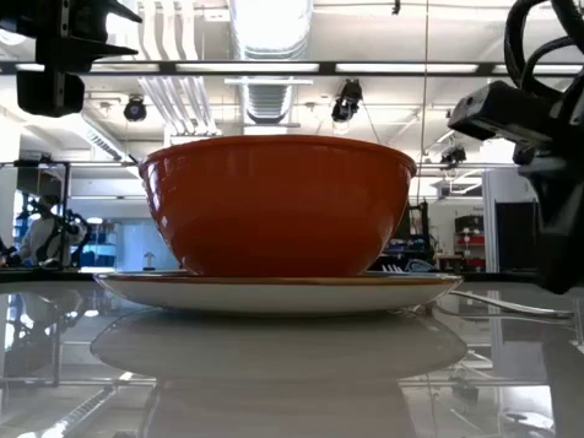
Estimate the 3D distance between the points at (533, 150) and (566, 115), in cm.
4.3
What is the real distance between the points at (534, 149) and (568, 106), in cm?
4.3
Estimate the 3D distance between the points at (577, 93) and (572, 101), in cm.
0.6
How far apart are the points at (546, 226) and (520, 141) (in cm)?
8.5
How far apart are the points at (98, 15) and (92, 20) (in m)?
0.009
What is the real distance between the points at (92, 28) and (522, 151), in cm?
43.2
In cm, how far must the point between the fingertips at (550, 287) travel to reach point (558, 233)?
3.5
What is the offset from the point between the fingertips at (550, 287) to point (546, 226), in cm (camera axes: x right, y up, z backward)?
-0.1, 3.8, -0.2
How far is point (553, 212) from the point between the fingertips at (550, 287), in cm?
4.6
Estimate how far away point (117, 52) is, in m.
0.364
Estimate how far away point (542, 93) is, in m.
0.212
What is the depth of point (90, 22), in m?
0.432
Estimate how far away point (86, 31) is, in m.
0.433
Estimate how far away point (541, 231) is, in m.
0.253
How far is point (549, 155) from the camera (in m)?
0.239
